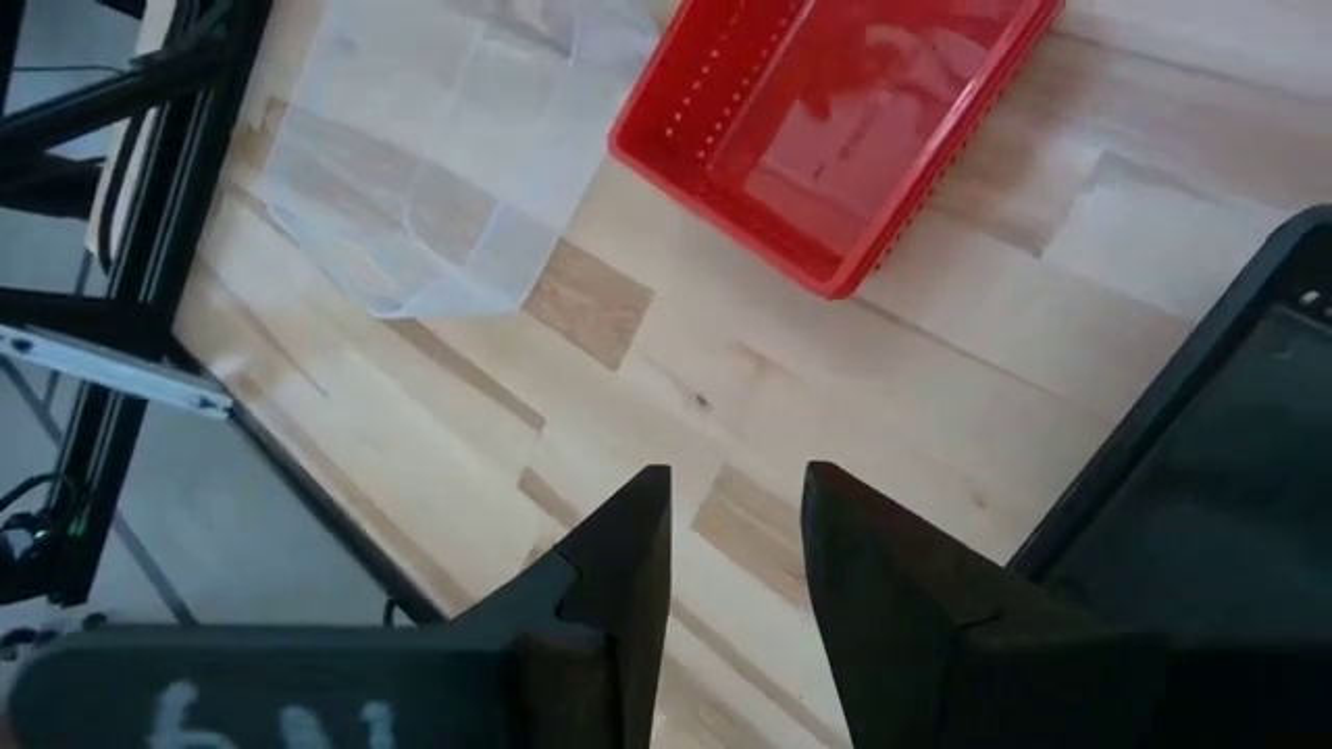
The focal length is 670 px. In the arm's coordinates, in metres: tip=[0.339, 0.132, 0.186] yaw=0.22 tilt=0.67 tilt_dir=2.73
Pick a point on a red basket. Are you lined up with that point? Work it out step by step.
Red basket: pixel (798, 123)
Where the gripper would land if lowered straight down: (951, 430)
Error right in the picture ≈ -0.063 m
Error up in the picture ≈ 0.138 m
Picture right, in the arm's axes = (cos(yaw), sin(yaw)) = (cos(0.22), sin(0.22)) = (0.976, 0.218)
Picture up, in the arm's axes = (-sin(yaw), cos(yaw)) = (-0.218, 0.976)
Move = error right × picture right + error up × picture up = -0.063 × (0.976, 0.218) + 0.138 × (-0.218, 0.976) = (-0.092, 0.121) m
Target = tip + move = (0.339, 0.132) + (-0.092, 0.121) = (0.247, 0.253) m
Distance to move = √((-0.092)² + 0.121²) = 0.152 m
Lined up (within 0.02 m)? 0.152 ≥ 0.02, so no
